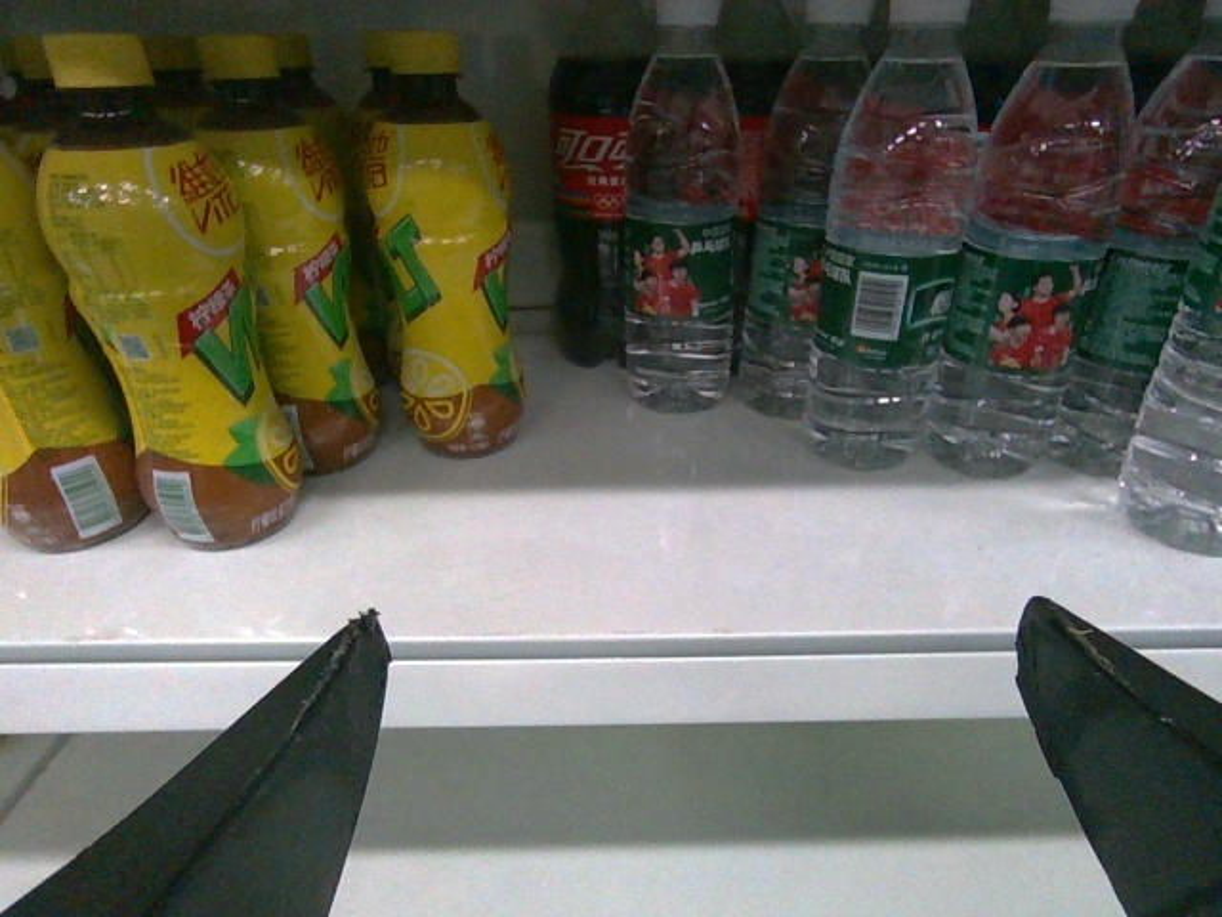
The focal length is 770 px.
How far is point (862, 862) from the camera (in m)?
0.481
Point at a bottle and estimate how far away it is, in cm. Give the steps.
Pixel: (1054, 157)
Edges: (970, 221), (1104, 248)
Size in the image = √((1104 - 970)² + (248 - 221)²) = 137 px
True size ≈ 5.8 cm
Distance = focal length × true size / size in the image = 770 × 5.8 / 137 = 32.6 cm
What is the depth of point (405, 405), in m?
0.408
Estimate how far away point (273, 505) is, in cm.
34.8
